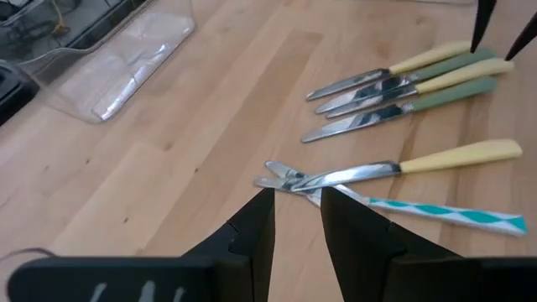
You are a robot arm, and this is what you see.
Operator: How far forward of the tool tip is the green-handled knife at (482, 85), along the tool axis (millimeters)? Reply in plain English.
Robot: The forward distance from the fingertips along the approach axis to the green-handled knife at (482, 85) is 209 millimetres.
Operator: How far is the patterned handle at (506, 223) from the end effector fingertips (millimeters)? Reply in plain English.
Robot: The Euclidean distance from the gripper fingertips to the patterned handle at (506, 223) is 219 millimetres.
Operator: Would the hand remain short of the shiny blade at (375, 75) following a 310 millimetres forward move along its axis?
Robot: No
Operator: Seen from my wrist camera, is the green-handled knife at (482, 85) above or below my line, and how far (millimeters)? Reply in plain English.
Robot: On the wrist cam picture, the green-handled knife at (482, 85) is away from where the fingers aim, vertically, by 25 millimetres up.
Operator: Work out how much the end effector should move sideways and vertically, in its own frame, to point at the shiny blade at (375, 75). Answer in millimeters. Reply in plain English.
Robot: To line the gripper up with the shiny blade at (375, 75) in its own frame, it should move 117 millimetres right and 32 millimetres up.
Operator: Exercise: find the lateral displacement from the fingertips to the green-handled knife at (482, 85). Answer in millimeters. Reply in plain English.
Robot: For the fingers to line up with the green-handled knife at (482, 85), the hand should shift 222 millimetres right.
